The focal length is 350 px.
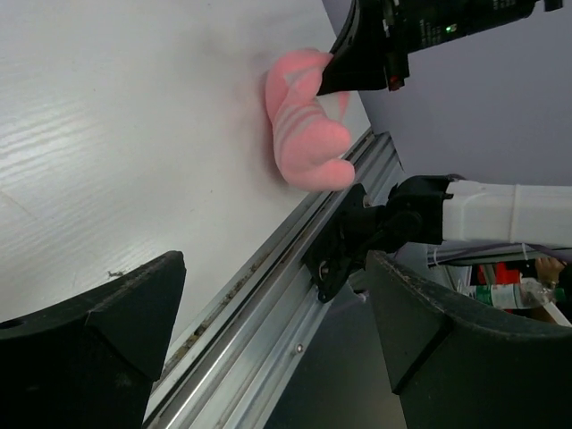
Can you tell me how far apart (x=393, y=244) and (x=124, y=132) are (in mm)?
311

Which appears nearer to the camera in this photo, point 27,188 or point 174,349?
point 27,188

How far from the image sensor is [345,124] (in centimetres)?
57.5

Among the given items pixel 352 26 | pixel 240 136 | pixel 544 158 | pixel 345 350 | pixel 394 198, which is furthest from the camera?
pixel 544 158

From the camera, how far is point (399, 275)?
0.360 ft

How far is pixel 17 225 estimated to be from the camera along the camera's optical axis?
0.207m

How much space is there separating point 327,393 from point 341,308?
0.107 m

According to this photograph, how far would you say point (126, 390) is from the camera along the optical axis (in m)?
0.098

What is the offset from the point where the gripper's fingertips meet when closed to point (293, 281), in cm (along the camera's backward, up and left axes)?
(-25.2, -5.4, -1.2)

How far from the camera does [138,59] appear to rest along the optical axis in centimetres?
28.9

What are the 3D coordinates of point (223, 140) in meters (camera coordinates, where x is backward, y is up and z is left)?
(-0.350, 0.079, 0.065)

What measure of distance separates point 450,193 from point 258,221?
0.213 meters

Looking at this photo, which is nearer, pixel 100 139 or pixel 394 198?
pixel 100 139

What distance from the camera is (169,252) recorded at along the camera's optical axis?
141 millimetres

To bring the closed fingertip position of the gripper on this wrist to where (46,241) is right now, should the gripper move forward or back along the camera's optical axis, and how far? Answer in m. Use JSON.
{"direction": "forward", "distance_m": 0.067}

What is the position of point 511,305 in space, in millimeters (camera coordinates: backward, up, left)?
(-898, -222, -578)

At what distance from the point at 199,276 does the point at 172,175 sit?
0.295ft

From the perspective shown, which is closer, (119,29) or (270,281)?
(119,29)

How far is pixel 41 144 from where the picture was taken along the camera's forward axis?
0.732ft

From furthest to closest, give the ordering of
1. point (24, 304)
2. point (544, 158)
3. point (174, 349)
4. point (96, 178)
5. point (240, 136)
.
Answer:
point (544, 158)
point (240, 136)
point (174, 349)
point (96, 178)
point (24, 304)

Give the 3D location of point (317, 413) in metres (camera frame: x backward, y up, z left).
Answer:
(-0.396, -0.221, -0.033)

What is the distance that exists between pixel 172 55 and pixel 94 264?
0.652 ft

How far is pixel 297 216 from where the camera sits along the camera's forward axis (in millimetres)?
434

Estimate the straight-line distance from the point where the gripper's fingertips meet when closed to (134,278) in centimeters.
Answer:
5.9

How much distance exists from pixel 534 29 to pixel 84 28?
607mm

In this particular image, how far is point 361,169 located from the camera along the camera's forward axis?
0.591m

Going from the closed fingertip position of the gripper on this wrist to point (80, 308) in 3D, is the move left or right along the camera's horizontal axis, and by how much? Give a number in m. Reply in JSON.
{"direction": "left", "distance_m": 0.045}
